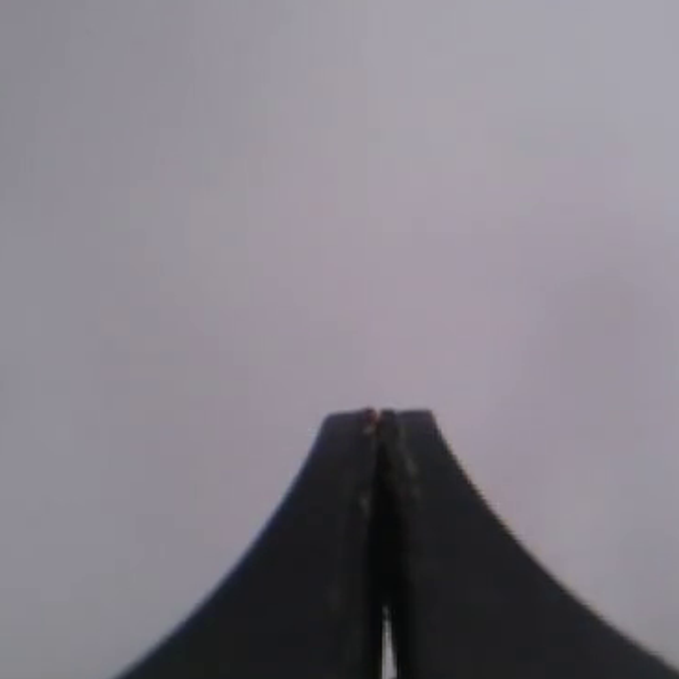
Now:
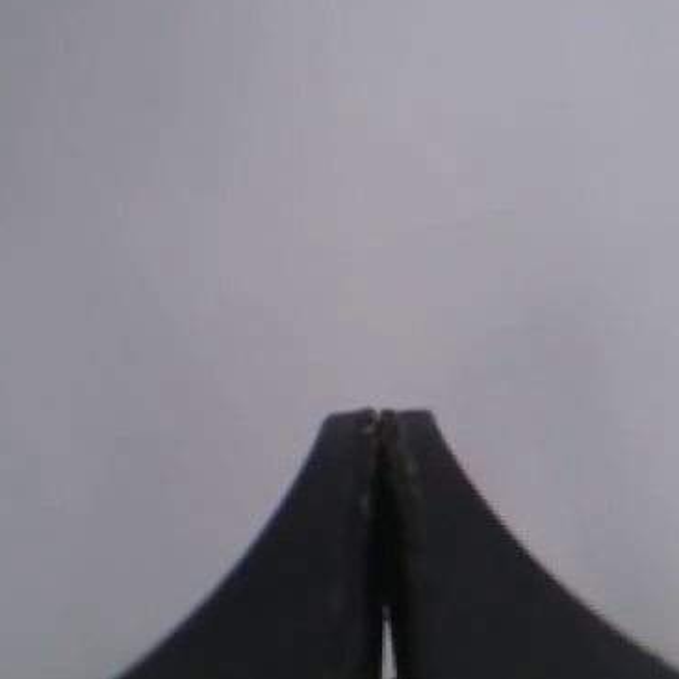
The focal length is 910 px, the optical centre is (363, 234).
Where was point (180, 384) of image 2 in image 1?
[203, 383]
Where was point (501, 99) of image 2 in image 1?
[539, 88]
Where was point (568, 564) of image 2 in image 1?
[606, 576]
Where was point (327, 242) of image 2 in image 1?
[355, 236]
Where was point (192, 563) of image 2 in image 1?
[213, 568]
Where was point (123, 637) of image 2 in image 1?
[142, 643]
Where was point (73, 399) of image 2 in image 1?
[92, 397]
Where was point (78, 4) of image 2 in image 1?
out of view
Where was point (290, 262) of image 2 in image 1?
[316, 257]
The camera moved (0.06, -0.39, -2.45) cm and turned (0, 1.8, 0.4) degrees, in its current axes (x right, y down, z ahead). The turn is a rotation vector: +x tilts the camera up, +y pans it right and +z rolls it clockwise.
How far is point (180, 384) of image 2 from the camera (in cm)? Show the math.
Match in image 1: (203, 383)
Lens distortion: small
Corrected for the turn = (203, 383) rotated by (0, -1.8, -0.4) degrees = (174, 385)
Shift in x = 174 - 180 = -6 px, too small to triangulate
Depth ≈ 58.9 cm
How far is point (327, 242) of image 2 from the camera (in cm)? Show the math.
Match in image 1: (355, 236)
Lens distortion: small
Corrected for the turn = (355, 236) rotated by (0, -1.8, -0.4) degrees = (326, 236)
Shift in y = 236 - 242 = -6 px, too small to triangulate
Depth ≈ 59.7 cm
